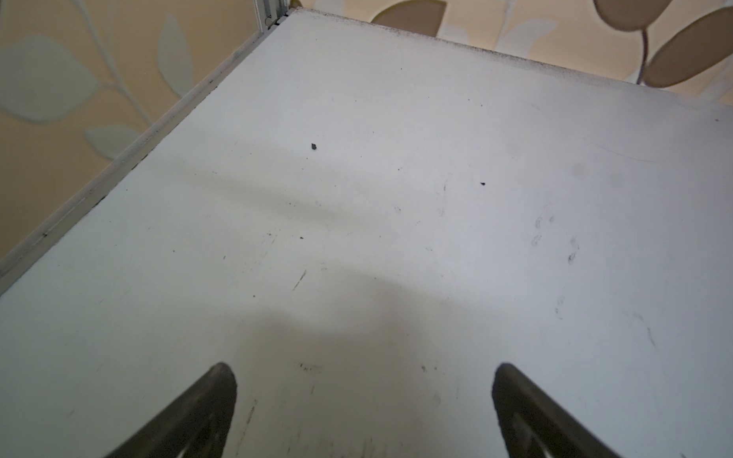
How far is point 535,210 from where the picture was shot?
20.3cm

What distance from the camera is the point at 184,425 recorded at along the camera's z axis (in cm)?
6.9

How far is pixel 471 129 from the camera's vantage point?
0.250m

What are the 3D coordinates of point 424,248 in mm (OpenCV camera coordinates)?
(39, 12, 176)

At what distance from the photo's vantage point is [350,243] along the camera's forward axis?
0.173 meters

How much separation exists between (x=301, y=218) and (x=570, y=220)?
0.656 ft

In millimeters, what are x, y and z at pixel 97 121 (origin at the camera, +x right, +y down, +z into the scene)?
(-229, -85, 224)

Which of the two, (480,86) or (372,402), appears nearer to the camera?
(372,402)

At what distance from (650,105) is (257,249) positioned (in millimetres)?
444

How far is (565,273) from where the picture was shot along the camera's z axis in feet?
0.577

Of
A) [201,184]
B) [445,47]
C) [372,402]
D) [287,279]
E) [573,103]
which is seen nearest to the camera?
[372,402]

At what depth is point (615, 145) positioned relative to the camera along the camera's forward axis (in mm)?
256

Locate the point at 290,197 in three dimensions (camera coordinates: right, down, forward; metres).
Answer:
(-0.054, -0.021, 0.189)

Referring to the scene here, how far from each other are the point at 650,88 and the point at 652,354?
13.57 inches

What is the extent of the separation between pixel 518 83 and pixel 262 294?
1.116ft

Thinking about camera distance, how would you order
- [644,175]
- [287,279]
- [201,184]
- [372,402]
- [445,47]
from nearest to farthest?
[372,402]
[287,279]
[201,184]
[644,175]
[445,47]

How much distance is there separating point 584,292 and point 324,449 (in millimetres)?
175

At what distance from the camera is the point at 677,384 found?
5.70 inches

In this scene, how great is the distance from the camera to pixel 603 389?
0.460 ft

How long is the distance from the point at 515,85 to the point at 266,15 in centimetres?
34.2

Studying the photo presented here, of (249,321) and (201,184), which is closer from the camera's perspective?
(249,321)

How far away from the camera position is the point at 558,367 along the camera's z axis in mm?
144

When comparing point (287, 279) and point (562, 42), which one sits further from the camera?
point (562, 42)
